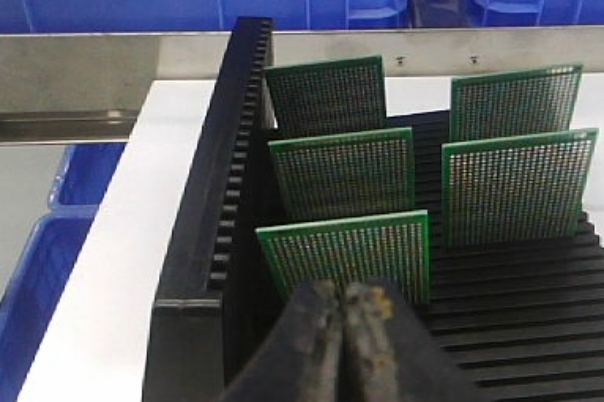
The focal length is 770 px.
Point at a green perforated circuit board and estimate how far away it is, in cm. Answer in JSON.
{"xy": [508, 189], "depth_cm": 32.8}
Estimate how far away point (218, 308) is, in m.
0.226
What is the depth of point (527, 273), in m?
0.337
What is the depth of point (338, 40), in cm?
57.5
